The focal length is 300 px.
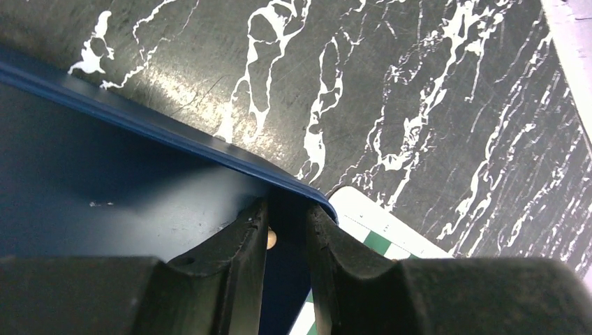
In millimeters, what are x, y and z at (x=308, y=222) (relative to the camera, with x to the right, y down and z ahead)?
(7, 22, 127)

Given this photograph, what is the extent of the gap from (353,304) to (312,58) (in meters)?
0.153

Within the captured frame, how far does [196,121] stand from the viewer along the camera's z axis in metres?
0.153

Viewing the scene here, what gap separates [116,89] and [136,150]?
28 mm

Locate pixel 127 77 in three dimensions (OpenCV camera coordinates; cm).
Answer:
(-7.2, -4.1, 13.2)

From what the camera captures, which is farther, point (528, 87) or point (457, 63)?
point (528, 87)

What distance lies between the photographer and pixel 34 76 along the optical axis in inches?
3.04

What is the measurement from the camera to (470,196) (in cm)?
32.4

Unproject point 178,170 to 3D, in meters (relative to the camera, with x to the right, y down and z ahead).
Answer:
(-0.058, 0.000, 0.155)

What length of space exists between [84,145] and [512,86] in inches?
14.32

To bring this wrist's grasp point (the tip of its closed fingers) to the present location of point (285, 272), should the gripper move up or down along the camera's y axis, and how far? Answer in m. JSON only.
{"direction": "down", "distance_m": 0.042}

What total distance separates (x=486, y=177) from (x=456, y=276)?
0.357 m

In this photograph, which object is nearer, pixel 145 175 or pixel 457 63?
pixel 145 175

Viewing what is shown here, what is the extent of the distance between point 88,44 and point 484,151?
0.342 m

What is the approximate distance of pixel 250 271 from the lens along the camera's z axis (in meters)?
0.092

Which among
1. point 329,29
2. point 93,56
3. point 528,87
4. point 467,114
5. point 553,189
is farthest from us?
point 553,189

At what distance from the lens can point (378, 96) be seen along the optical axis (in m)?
0.212

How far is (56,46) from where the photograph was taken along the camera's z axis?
117 mm

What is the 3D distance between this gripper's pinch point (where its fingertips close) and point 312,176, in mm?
58

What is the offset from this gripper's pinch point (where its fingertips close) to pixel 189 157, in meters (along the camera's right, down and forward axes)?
(-0.050, -0.024, 0.006)

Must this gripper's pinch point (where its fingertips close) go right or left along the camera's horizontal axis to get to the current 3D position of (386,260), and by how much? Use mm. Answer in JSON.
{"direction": "right", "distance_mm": 27}

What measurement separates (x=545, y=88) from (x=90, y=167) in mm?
442

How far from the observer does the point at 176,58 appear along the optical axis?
0.140 m

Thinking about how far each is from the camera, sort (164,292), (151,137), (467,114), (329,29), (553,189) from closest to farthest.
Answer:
1. (164,292)
2. (151,137)
3. (329,29)
4. (467,114)
5. (553,189)

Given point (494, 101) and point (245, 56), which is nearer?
point (245, 56)

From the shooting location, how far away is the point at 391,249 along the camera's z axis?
10.76 inches

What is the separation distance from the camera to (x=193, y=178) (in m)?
0.161
